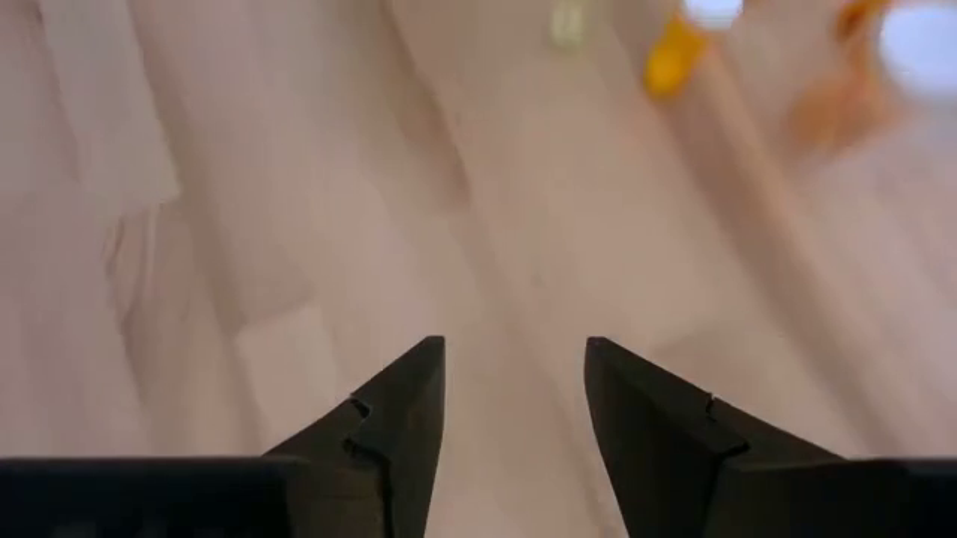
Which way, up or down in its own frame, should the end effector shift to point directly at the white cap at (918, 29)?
up
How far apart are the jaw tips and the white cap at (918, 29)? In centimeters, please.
22.2 centimeters
